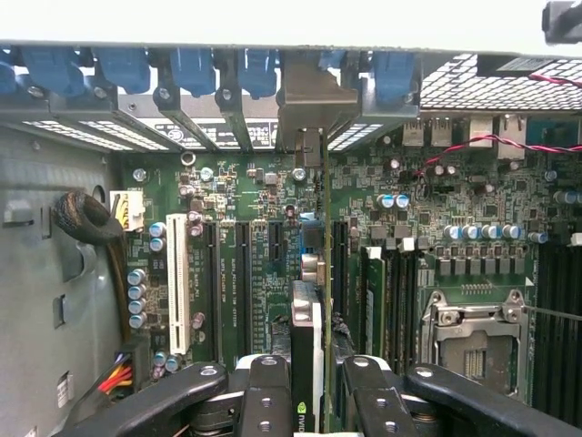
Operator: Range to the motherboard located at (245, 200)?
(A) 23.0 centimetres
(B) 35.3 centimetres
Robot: (A) 23.0 centimetres
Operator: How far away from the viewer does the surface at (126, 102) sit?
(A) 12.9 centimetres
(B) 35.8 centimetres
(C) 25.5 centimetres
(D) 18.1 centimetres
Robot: (A) 12.9 centimetres
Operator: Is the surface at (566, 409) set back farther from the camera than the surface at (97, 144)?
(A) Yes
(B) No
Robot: (A) Yes
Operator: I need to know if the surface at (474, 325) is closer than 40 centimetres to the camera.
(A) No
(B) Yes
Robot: (B) Yes
